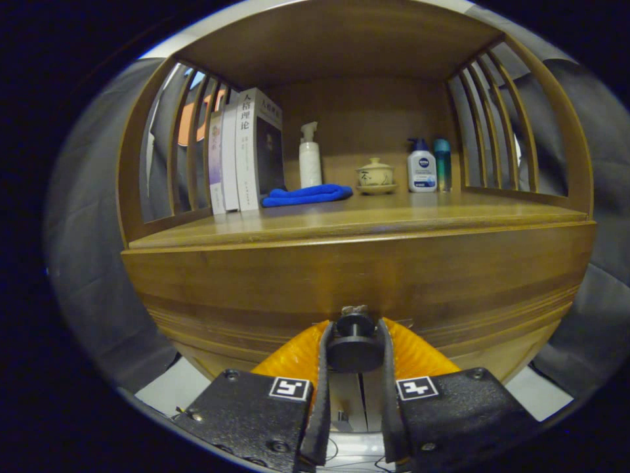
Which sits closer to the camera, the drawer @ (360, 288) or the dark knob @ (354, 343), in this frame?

the dark knob

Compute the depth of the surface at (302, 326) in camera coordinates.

14.4 cm

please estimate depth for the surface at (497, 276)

10.5 cm

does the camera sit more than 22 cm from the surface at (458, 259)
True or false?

false

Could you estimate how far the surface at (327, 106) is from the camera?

40.8 cm

